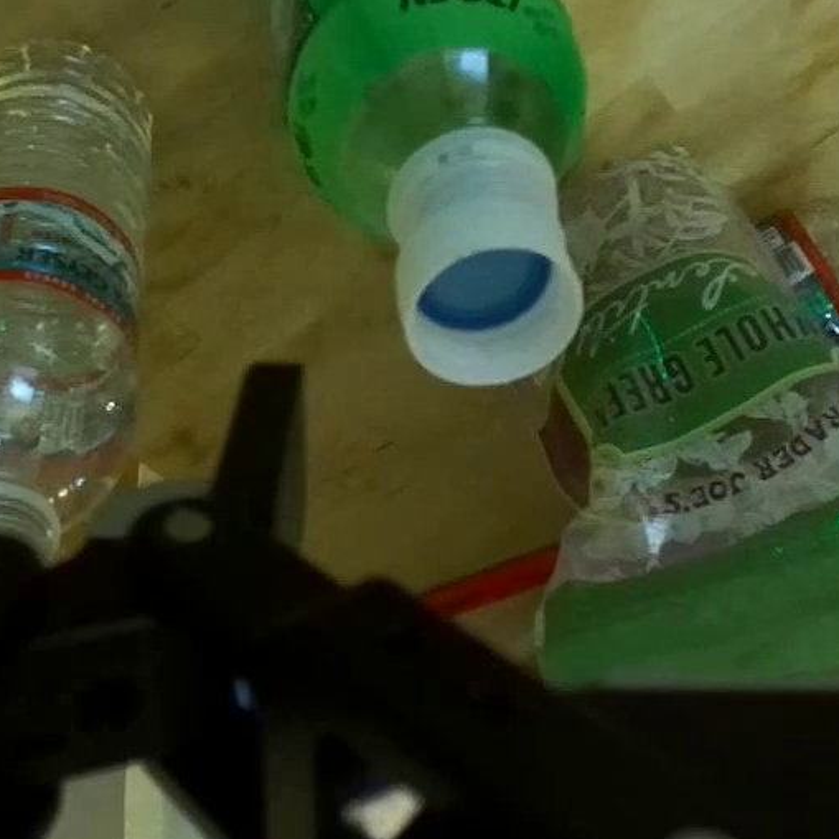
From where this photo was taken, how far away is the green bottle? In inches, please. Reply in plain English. The depth is 9.1 in.
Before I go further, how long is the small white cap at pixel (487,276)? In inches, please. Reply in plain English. I'd guess 1.8 in.
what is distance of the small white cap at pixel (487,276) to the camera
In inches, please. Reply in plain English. Maybe 8.5 in.
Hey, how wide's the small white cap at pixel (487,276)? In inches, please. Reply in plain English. My estimate is 1.2 in.
